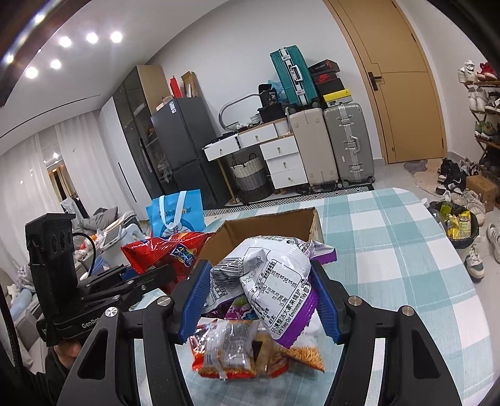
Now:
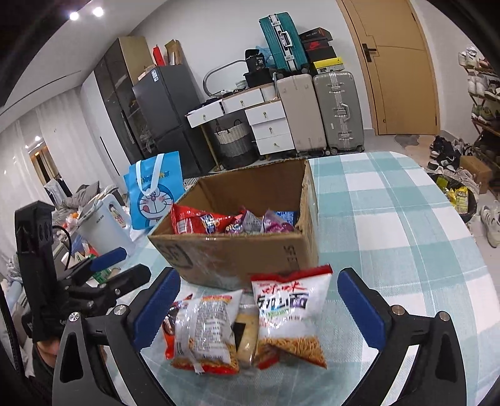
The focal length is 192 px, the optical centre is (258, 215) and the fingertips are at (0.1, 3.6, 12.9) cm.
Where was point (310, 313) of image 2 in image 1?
[312, 330]
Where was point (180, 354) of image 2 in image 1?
[208, 363]
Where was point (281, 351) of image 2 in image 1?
[290, 358]
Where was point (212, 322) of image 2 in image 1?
[237, 339]
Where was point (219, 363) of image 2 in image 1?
[241, 370]
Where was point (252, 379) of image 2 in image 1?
[266, 386]
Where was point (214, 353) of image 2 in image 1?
[238, 361]
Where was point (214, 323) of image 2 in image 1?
[238, 339]
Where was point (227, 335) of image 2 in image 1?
[248, 349]
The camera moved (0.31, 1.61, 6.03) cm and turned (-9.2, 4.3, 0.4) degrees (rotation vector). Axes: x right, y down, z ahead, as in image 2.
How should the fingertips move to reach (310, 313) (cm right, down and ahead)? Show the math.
Match in image 1: (312, 330)
Lens distortion: too large to triangulate
Depth: about 14.3 cm
Right of the camera: about 4.4 cm
Down from the camera: about 8.3 cm
Offset = (right, down, depth) - fingertips = (4.4, 8.3, 14.3) - (0.1, 3.6, 12.9) = (4.3, 4.7, 1.4) cm
Between the fingers? no
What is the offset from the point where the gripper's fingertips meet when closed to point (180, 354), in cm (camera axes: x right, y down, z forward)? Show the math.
Match in image 1: (208, 363)
Lens distortion: too large to triangulate
Depth: about 14.2 cm
Right of the camera: about -7.8 cm
Down from the camera: about 13.8 cm
Offset = (right, down, depth) - fingertips = (-7.8, 13.8, 14.2) - (0.1, 3.6, 12.9) = (-7.9, 10.2, 1.3) cm
Between the fingers? no
